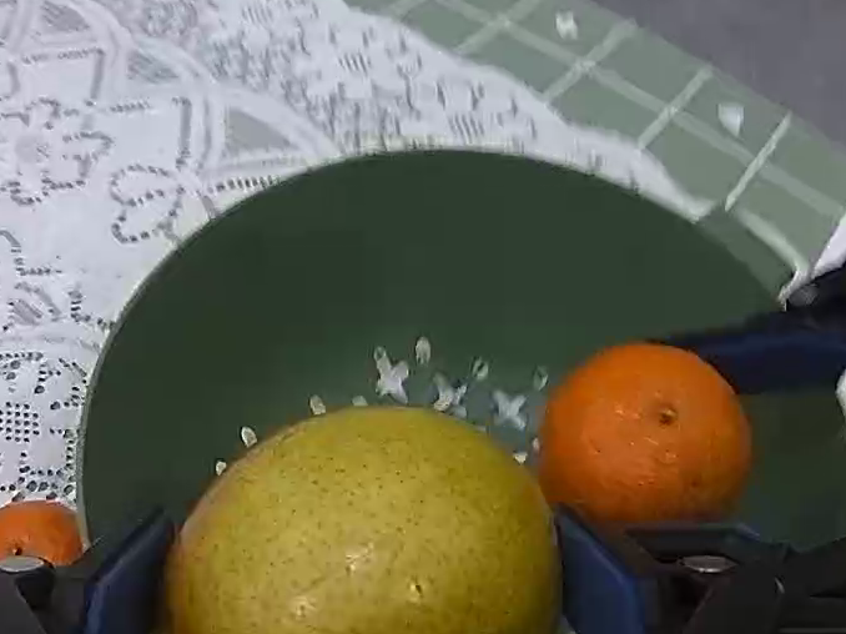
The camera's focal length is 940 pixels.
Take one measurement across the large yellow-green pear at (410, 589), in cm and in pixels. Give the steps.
True size ≈ 5.8 cm
Opposite edges: (164, 589), (560, 589)
Size in pixels = 560 − 164 = 396 px
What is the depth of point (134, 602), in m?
0.120
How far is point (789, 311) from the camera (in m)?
0.188
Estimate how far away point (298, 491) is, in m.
0.128
